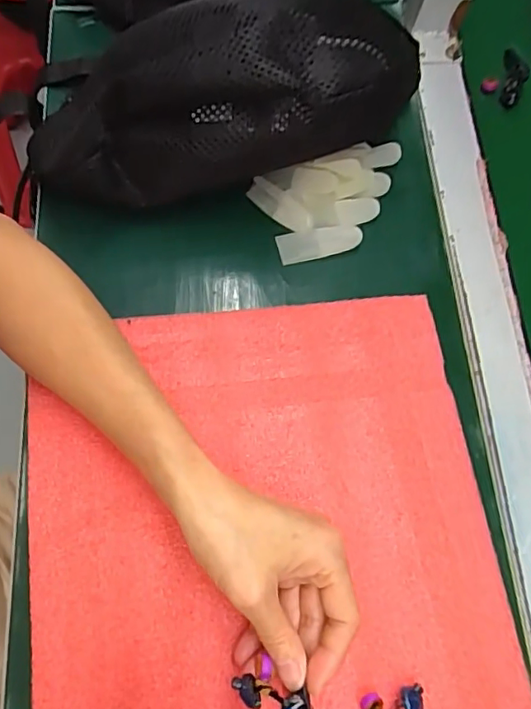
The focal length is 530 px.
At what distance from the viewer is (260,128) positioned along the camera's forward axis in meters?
0.348

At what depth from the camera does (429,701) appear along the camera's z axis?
270mm

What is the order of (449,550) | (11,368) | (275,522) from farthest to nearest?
(11,368) → (449,550) → (275,522)

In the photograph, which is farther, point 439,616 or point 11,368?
point 11,368

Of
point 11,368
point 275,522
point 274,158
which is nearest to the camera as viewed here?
point 275,522

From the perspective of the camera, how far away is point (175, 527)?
0.969 feet

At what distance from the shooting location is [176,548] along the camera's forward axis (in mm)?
290

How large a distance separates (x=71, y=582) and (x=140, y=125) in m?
0.281

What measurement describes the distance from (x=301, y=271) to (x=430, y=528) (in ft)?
0.635

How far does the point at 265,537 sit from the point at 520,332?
250 mm

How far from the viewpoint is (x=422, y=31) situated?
492 mm

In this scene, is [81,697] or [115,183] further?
[115,183]

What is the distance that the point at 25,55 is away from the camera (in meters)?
0.992

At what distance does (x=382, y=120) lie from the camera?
1.344 feet

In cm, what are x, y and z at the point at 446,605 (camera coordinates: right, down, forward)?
(10.2, 14.3, 29.4)

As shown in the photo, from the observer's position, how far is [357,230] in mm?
402

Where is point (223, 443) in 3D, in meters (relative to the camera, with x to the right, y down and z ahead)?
(-0.027, 0.057, 0.321)

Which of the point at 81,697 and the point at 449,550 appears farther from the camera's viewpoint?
the point at 449,550

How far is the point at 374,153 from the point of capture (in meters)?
0.432

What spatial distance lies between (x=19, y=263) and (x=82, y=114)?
0.117m

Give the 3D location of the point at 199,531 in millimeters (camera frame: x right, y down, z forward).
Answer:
(-31, 84, 239)

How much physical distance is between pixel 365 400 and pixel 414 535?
0.087 metres

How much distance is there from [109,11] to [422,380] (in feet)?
1.313
